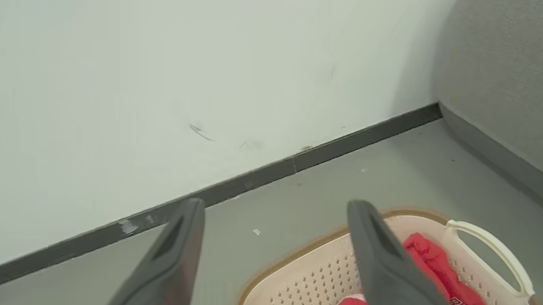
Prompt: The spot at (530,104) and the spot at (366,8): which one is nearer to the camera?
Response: The spot at (530,104)

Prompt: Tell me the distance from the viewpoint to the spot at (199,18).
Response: 548 millimetres

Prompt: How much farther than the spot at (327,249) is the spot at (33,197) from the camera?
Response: 189 millimetres

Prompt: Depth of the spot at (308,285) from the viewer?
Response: 472 millimetres

